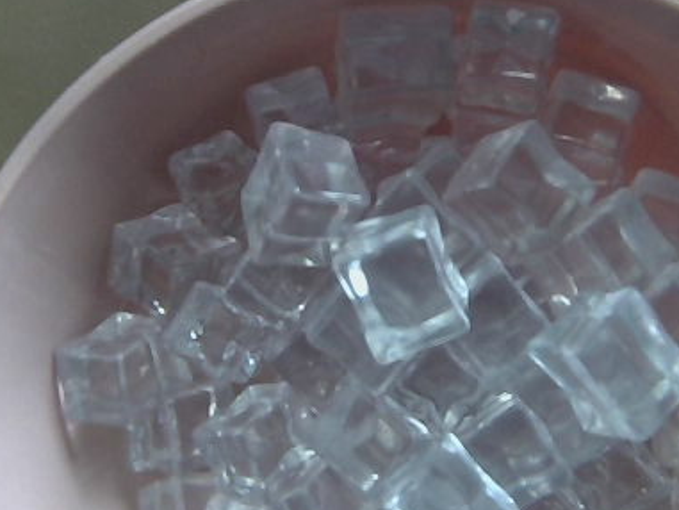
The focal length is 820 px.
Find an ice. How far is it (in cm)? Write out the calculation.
Location: (407, 289)
Opposite edges: (373, 218), (430, 345)
Span in pixels = √((430 − 373)² + (345 − 218)²) = 139 px
Actual span ≈ 2.9 cm
Depth = focal length × actual span / span in pixels = 820 × 2.9 / 139 = 17.1 cm
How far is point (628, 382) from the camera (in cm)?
16.4
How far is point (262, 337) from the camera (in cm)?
20.0
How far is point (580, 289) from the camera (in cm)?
18.7
